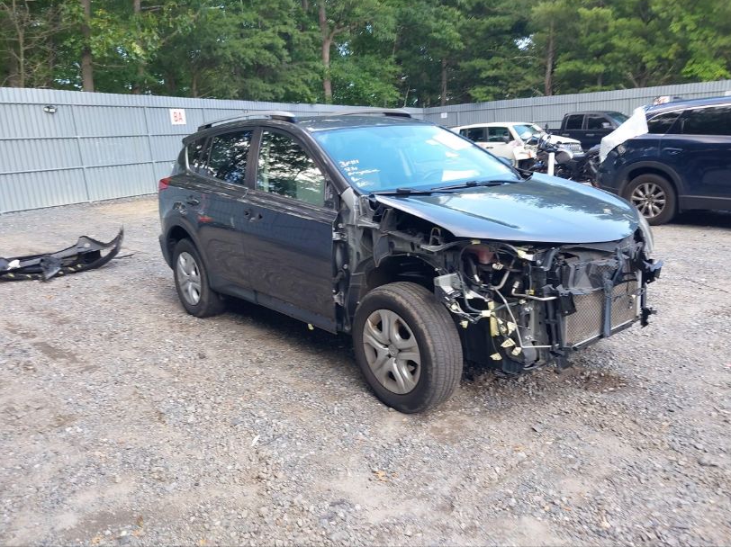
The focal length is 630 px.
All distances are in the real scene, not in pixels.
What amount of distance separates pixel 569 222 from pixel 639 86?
94.5 ft

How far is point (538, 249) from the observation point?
331 cm

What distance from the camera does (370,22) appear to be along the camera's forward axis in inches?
1176

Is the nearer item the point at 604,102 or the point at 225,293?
the point at 225,293

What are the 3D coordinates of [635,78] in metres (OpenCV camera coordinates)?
(12.24, -8.85, 28.60)

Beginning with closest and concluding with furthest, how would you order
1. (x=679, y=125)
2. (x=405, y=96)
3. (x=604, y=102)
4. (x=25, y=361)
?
(x=25, y=361) → (x=679, y=125) → (x=604, y=102) → (x=405, y=96)

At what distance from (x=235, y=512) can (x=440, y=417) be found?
1357mm

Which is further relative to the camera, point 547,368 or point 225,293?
point 225,293

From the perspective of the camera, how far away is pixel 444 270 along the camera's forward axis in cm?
349

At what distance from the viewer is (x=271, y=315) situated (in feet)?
19.4

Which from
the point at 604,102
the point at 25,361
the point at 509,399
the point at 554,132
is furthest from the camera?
the point at 604,102

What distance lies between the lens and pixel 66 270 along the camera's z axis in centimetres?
770

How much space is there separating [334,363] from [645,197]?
6589 millimetres

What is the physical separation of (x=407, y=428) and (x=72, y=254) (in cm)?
586

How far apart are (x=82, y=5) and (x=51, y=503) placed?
1951 centimetres

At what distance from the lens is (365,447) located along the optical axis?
136 inches

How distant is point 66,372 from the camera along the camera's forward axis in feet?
15.3

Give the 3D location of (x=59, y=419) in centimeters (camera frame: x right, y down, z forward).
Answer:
(-191, 91, 392)

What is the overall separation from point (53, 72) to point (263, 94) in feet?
26.1

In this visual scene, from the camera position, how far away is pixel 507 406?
12.7 feet

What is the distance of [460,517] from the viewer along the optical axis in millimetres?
2843

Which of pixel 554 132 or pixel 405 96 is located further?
pixel 405 96

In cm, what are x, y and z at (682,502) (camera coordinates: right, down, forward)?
(145, 105, 287)
